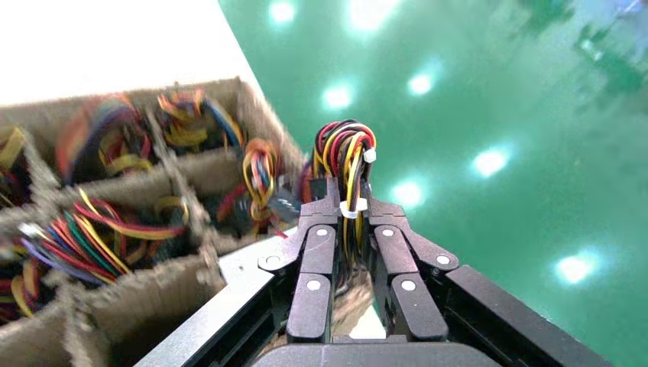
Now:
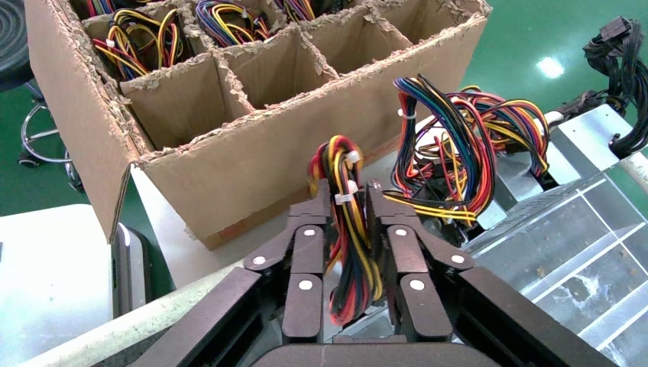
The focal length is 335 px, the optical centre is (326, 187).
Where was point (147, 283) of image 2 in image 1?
out of view
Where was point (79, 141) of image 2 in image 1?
out of view
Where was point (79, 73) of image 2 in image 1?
out of view
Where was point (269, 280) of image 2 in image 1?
on the gripper
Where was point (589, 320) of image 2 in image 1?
out of view
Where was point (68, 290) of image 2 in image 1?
out of view
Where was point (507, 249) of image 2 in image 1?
out of view
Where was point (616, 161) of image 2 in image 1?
out of view
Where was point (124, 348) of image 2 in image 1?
out of view
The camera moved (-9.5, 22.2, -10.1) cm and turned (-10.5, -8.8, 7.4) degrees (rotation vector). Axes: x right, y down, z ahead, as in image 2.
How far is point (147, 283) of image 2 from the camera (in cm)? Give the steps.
Same point in image 1: out of view, so can't triangulate
Depth by eye ≈ 94.3 cm
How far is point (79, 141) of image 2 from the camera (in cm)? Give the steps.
Same point in image 1: out of view, so can't triangulate
Depth by eye ≈ 29.4 cm
